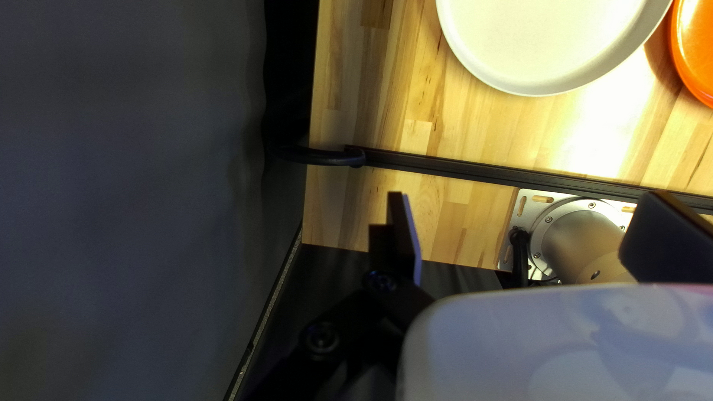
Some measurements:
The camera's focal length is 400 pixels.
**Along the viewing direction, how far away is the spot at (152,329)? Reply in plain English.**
Depth: 40.6 centimetres.

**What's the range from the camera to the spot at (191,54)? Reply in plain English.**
It's about 39.4 centimetres away.

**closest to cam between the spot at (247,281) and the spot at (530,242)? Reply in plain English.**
Looks like the spot at (530,242).

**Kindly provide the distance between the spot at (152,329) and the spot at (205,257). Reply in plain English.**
Roughly 11.3 centimetres.

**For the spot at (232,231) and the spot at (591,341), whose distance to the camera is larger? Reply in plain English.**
The spot at (232,231) is further.

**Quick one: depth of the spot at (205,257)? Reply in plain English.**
Roughly 49.7 centimetres from the viewpoint.

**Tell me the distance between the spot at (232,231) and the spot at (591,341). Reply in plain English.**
Around 54.0 centimetres, point to point.

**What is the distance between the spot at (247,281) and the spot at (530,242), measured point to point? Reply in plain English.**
Just about 44.1 centimetres.

